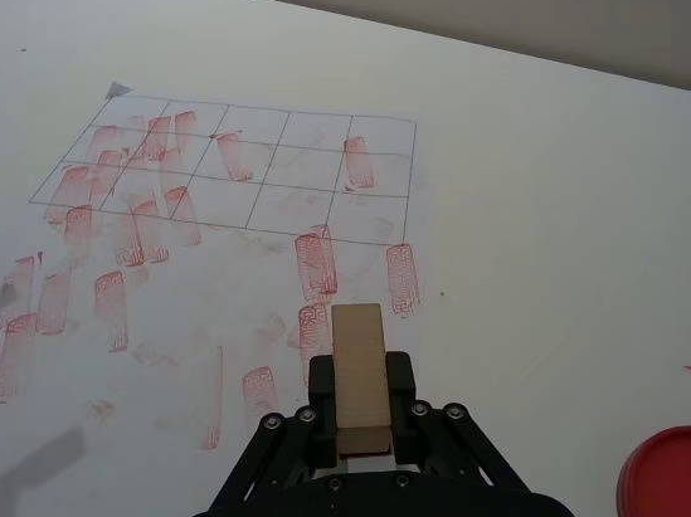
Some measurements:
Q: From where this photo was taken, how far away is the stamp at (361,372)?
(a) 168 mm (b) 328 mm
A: a
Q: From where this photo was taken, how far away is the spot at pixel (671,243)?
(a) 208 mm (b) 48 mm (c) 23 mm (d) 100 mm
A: a
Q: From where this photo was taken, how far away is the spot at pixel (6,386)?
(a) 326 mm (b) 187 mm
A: b
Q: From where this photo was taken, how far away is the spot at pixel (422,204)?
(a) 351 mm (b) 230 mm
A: b
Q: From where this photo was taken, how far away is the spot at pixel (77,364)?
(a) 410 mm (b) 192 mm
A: b
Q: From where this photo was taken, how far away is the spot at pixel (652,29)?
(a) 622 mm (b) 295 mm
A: b
